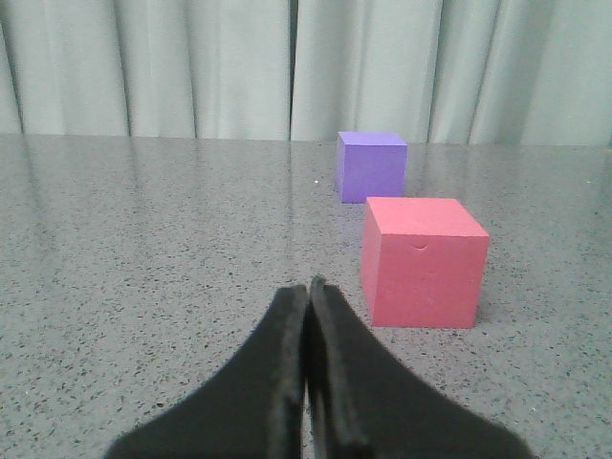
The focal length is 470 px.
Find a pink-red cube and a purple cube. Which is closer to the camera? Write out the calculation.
Pink-red cube: pixel (424, 255), depth ~ 25.6 cm
Purple cube: pixel (370, 169), depth ~ 45.3 cm
Comparison: 25.6 < 45.3
Closer: pink-red cube
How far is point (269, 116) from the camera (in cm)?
70.5
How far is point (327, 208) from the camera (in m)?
0.448
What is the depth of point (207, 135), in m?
0.716
